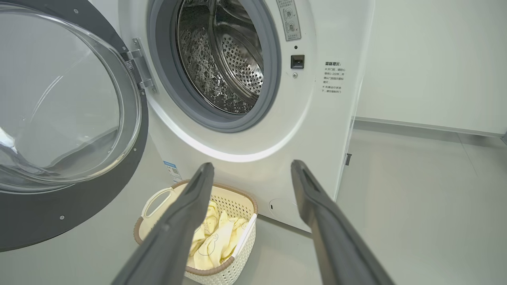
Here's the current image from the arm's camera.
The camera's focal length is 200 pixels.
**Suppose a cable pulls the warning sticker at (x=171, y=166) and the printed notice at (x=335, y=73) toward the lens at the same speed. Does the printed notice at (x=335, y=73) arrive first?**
yes

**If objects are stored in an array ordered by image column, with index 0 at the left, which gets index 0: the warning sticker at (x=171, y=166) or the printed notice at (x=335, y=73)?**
the warning sticker

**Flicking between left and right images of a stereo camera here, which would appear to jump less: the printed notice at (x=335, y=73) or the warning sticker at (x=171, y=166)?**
the warning sticker

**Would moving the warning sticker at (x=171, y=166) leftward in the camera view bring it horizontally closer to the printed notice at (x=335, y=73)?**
no

